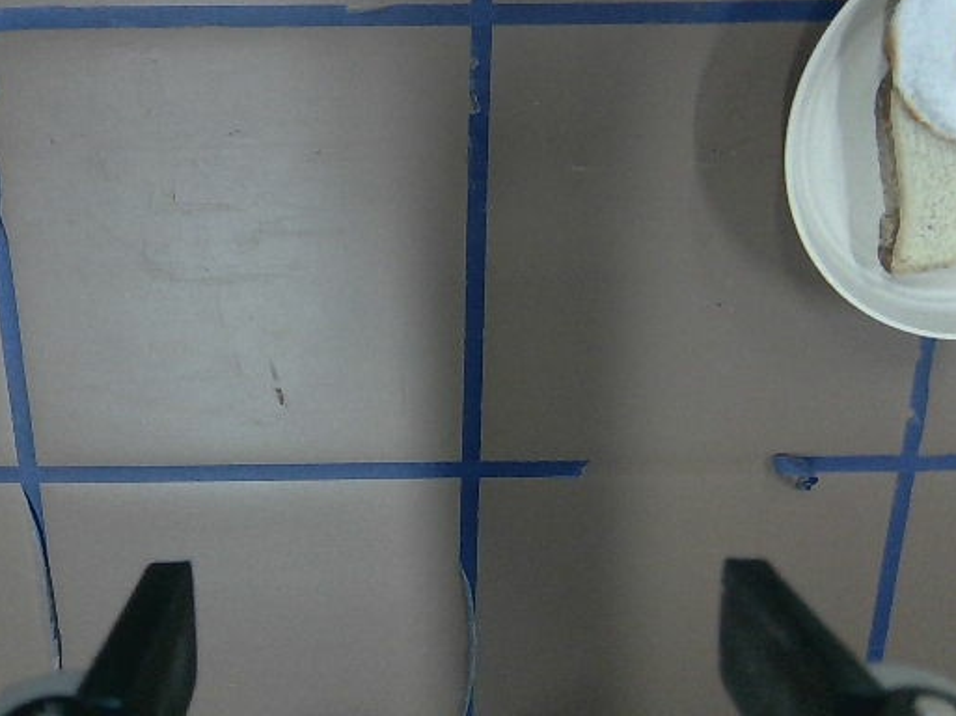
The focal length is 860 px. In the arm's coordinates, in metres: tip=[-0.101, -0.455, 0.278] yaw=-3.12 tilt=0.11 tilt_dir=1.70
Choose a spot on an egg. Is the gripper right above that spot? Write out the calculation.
Egg: pixel (930, 27)
Where the gripper would land: (404, 260)
Gap right in the image: about 0.235 m
Gap up in the image: about 0.108 m
Image right, in the arm's axes = (cos(yaw), sin(yaw)) = (cos(-3.12), sin(-3.12)) = (-1.000, -0.022)
Image up, in the arm's axes = (-sin(yaw), cos(yaw)) = (0.022, -1.000)
Move = gap right * image right + gap up * image up = 0.235 * (-1.000, -0.022) + 0.108 * (0.022, -1.000) = (-0.233, -0.113) m
Target = tip + move = (-0.101, -0.455) + (-0.233, -0.113) = (-0.334, -0.568) m
Length of the move = sqrt((-0.233)^2 + (-0.113)^2) = 0.259 m
Lined up (within 0.02 m)? 0.259 >= 0.02, so no
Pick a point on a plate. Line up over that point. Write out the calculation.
Plate: pixel (832, 155)
Where the gripper would land: (404, 260)
Gap right in the image: about 0.206 m
Gap up in the image: about 0.050 m
Image right, in the arm's axes = (cos(yaw), sin(yaw)) = (cos(-3.12), sin(-3.12)) = (-1.000, -0.022)
Image up, in the arm's axes = (-sin(yaw), cos(yaw)) = (0.022, -1.000)
Move = gap right * image right + gap up * image up = 0.206 * (-1.000, -0.022) + 0.050 * (0.022, -1.000) = (-0.205, -0.055) m
Target = tip + move = (-0.101, -0.455) + (-0.205, -0.055) = (-0.306, -0.510) m
Length of the move = sqrt((-0.205)^2 + (-0.055)^2) = 0.212 m
Lined up to begin with (within 0.02 m)? 0.212 >= 0.02, so no
